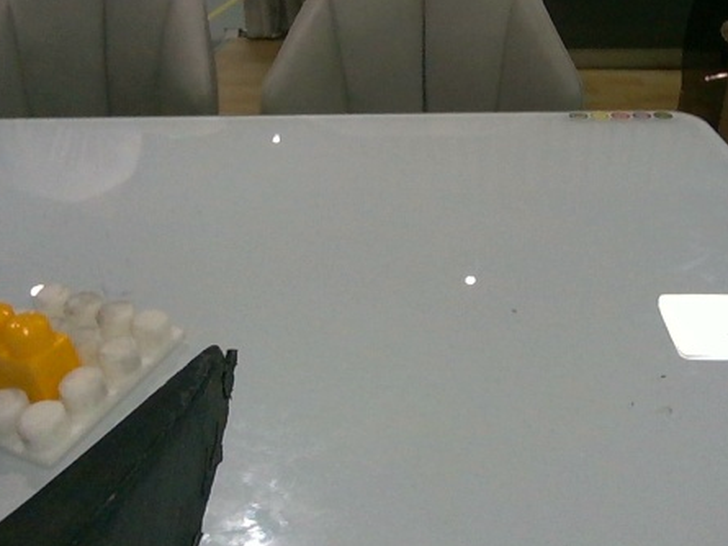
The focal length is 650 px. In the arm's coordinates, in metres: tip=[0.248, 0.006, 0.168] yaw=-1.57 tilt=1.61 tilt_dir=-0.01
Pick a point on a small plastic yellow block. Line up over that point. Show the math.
Small plastic yellow block: at (13, 350)
Spot straight below the gripper: below the image
Offset right in the image ≈ -0.269 m
Offset up in the image ≈ 0.238 m
Image right, in the arm's axes = (cos(yaw), sin(yaw)) = (cos(-1.57), sin(-1.57)) = (0.001, -1.000)
Image up, in the arm's axes = (-sin(yaw), cos(yaw)) = (1.000, 0.001)
Move = offset right × image right + offset up × image up = -0.269 × (0.001, -1.000) + 0.238 × (1.000, 0.001) = (0.238, 0.269) m
New position = tip + move = (0.248, 0.006) + (0.238, 0.269) = (0.486, 0.275) m
Distance to move = √(0.238² + 0.269²) = 0.359 m
Lined up to begin with (within 0.02 m)? 0.359 ≥ 0.02, so no
